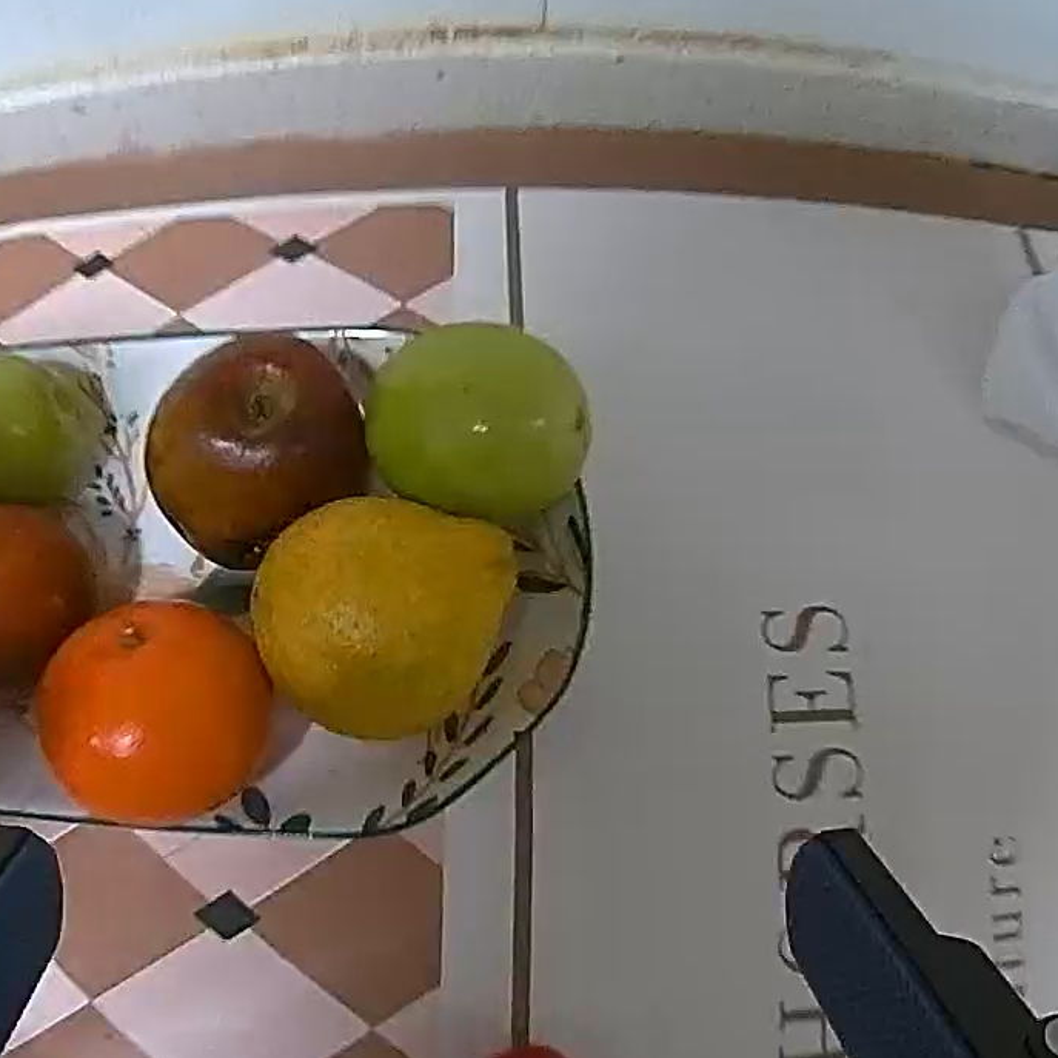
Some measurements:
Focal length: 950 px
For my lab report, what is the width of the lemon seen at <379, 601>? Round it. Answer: The real width of the lemon seen at <379, 601> is roughly 0.06 m.
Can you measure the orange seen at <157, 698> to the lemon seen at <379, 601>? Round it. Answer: Straight-line distance, the orange seen at <157, 698> to the lemon seen at <379, 601>: 0.06 m.
